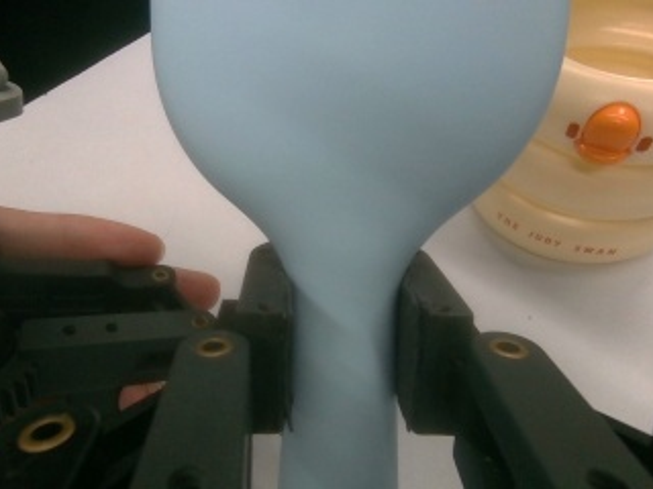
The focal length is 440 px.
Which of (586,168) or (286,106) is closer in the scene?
(286,106)

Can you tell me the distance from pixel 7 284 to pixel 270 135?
0.273ft

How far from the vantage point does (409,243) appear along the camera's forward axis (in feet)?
0.28

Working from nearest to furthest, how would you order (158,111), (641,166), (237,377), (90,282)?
(237,377) → (90,282) → (641,166) → (158,111)

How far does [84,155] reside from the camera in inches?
12.32

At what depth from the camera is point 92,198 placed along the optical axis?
28.4cm

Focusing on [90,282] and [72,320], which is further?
[90,282]

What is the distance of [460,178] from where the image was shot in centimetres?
8.0

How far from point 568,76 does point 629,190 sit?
5.2cm

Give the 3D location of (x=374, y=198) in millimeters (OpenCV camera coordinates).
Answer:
(8, -8, 79)

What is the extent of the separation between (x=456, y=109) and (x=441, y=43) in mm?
10

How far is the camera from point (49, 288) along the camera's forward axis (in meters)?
0.10

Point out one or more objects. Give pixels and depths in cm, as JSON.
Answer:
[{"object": "pale-blue plastic hairbrush", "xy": [352, 153], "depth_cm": 7.5}]

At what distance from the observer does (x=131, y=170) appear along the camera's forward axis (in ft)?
0.98

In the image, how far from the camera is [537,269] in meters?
0.23

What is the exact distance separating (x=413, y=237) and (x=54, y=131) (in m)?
0.35

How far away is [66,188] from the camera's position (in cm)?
29.3

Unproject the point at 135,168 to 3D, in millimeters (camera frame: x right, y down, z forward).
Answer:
(-133, -54, 300)
